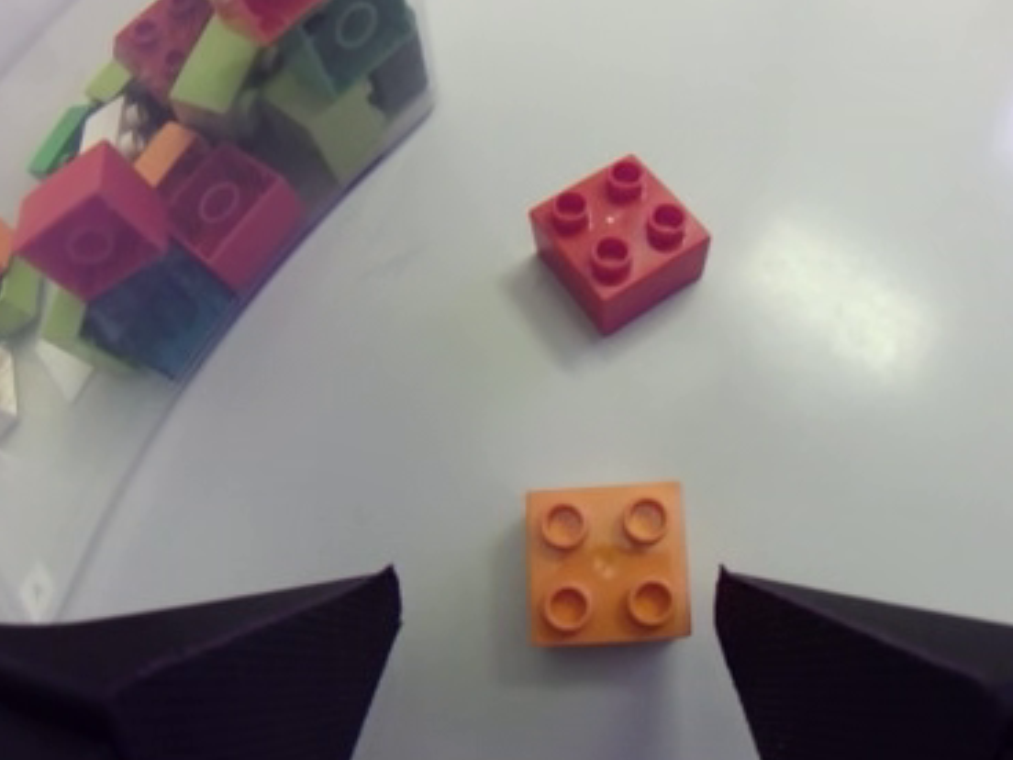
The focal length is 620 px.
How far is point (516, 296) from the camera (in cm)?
15.8
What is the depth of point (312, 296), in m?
0.164
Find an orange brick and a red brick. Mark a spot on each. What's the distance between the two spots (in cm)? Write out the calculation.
Orange brick: at (606, 560), depth: about 11.9 cm
Red brick: at (623, 240), depth: about 13.5 cm
Difference in the image plane: about 6.8 cm
Depth difference = 13.5 - 11.9 = 1.6 cm
Straight-line distance = sqrt(difference in the image plane^2 + depth difference^2) = sqrt(6.8^2 + 1.6^2) = 7.0 cm
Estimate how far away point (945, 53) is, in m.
0.173
